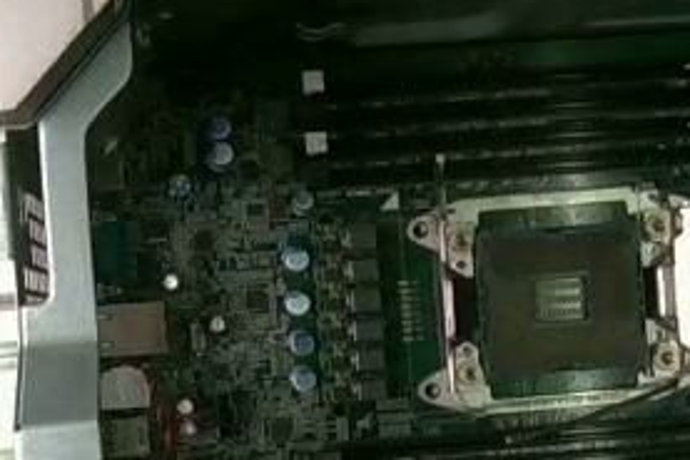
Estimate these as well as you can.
**Determine the physical width of the processor chip seen at (556, 289).**
From the image, the width of the processor chip seen at (556, 289) is estimated at 5.8 centimeters.

